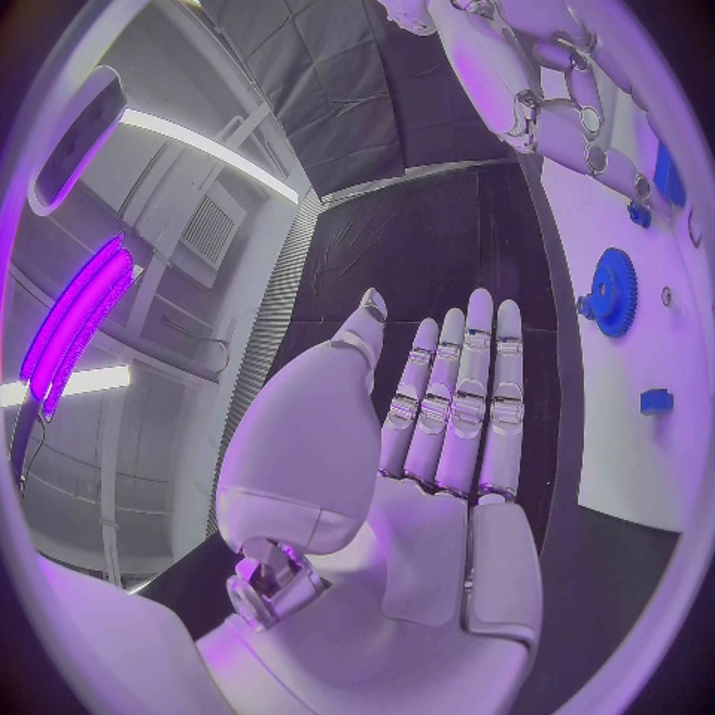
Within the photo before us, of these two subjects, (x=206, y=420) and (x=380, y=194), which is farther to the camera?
(x=206, y=420)

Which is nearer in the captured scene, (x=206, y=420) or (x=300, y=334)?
(x=300, y=334)

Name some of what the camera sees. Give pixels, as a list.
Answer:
- gear (611, 288)

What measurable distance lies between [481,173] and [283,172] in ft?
7.447

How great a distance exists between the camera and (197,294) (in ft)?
5.246

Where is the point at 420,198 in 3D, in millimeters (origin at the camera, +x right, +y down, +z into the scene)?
(319, -687, 931)

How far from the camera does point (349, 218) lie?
1.210m

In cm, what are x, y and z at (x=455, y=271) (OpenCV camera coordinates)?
(36.8, -27.5, 71.9)

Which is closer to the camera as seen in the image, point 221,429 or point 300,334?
point 300,334

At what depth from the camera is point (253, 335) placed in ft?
4.938

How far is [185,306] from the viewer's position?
1502 millimetres

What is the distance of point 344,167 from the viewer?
112.0cm

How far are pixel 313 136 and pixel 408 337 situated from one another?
46.80 inches

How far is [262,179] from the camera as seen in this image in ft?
4.467

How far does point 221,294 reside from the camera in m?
1.752

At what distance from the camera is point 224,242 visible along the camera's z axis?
67.94 inches

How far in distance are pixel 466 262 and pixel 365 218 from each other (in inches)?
27.00

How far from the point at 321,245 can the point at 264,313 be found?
63.5cm
